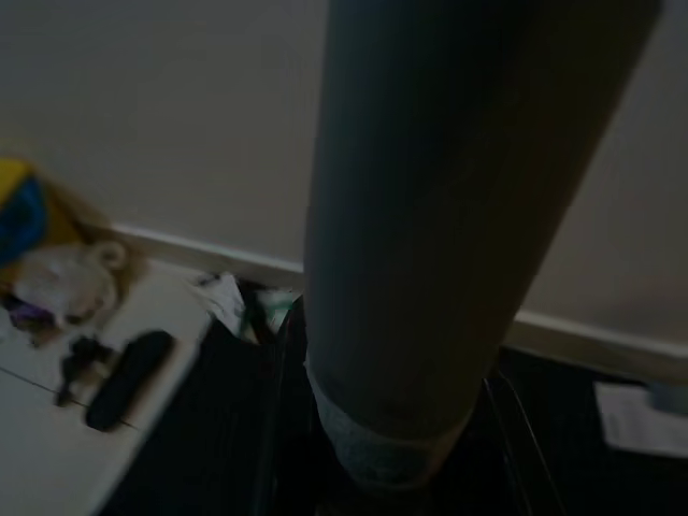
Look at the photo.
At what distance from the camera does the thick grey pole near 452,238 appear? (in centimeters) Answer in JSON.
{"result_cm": 4.9}
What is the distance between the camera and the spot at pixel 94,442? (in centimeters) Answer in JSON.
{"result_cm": 80.9}
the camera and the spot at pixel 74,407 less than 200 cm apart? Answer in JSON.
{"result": true}
